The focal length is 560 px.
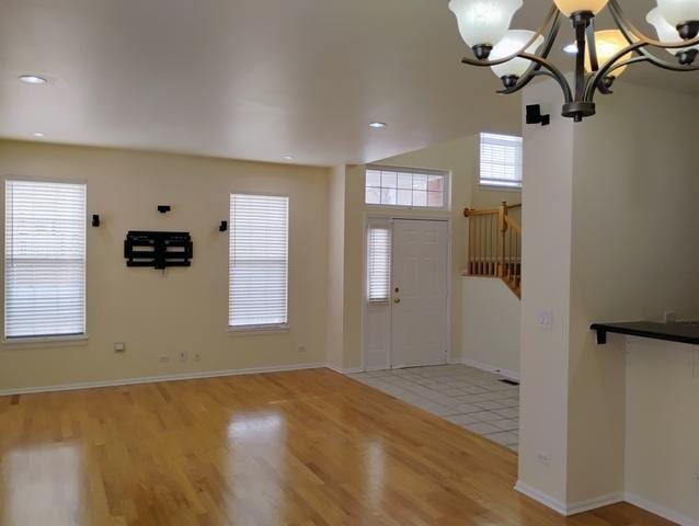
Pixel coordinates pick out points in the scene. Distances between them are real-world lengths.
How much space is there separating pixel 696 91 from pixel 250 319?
17.0ft

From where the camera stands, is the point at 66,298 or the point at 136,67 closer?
the point at 136,67

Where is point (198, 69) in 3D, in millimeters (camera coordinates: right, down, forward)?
(-907, -1165, 3395)

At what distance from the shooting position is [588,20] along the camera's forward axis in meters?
1.69

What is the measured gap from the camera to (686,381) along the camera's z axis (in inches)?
126

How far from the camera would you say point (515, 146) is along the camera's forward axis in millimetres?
8523

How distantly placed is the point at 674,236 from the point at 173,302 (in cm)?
512

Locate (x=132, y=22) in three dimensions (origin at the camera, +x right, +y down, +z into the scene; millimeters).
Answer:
(-1052, -1163, 2725)

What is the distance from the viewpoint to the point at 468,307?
25.6 ft

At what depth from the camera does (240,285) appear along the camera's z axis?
6.95 m

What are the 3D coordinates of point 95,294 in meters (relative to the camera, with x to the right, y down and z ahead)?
(-2.79, 0.34, 6.21)

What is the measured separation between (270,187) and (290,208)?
1.23ft

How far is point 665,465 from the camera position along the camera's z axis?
331 centimetres

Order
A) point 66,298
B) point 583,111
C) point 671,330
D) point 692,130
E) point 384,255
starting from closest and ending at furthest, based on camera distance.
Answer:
1. point 583,111
2. point 671,330
3. point 692,130
4. point 66,298
5. point 384,255

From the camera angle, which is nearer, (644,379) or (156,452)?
(644,379)

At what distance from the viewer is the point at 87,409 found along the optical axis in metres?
5.36

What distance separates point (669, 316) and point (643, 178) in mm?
913

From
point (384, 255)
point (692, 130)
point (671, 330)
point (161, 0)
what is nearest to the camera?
point (161, 0)

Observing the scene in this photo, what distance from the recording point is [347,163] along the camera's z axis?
22.7 feet

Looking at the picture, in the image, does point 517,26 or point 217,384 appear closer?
point 517,26

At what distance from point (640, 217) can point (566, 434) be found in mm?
1434

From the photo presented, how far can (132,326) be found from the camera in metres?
6.38

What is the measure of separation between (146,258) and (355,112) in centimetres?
330
